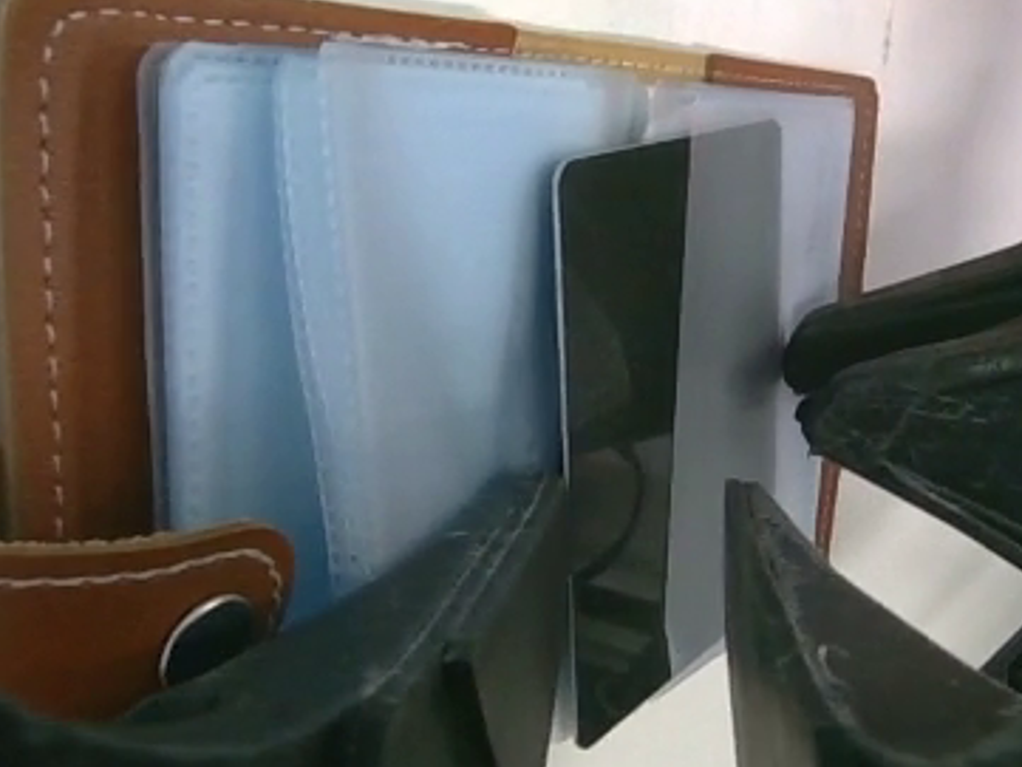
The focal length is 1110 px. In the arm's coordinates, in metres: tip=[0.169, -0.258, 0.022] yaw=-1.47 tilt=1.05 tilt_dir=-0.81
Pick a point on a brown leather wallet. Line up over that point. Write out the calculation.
Brown leather wallet: at (77, 219)
Going straight down, the gripper lands at: (598, 478)
Gap right in the picture: about -0.062 m
Gap up in the picture: about 0.044 m
Picture right, in the arm's axes = (cos(yaw), sin(yaw)) = (cos(-1.47), sin(-1.47)) = (0.101, -0.995)
Picture up, in the arm's axes = (-sin(yaw), cos(yaw)) = (0.995, 0.101)
Move = gap right * picture right + gap up * picture up = -0.062 * (0.101, -0.995) + 0.044 * (0.995, 0.101) = (0.038, 0.066) m
Goal = tip + move = (0.169, -0.258) + (0.038, 0.066) = (0.207, -0.192) m
Distance to move = sqrt(0.038^2 + 0.066^2) = 0.076 m
Already lined up (within 0.02 m)? 0.076 >= 0.02, so no
